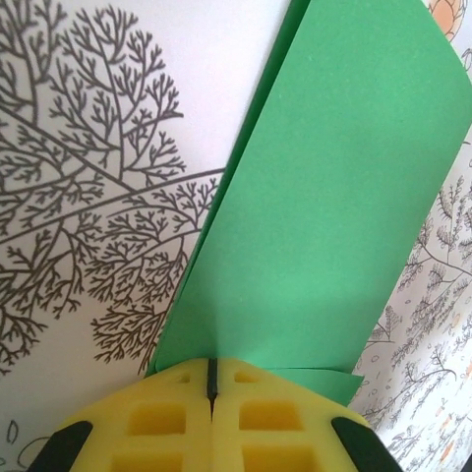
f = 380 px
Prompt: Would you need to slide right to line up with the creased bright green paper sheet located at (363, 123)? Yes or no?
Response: Yes.

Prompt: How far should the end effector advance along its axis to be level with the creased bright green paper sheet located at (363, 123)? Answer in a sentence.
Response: Projected onto the approach axis, the distance from the fingertips to the creased bright green paper sheet located at (363, 123) comes to 1.2 inches.

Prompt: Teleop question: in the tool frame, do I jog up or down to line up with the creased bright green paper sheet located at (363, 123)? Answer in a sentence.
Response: To aim directly at the creased bright green paper sheet located at (363, 123), the end effector must shift, in its own frame, up.

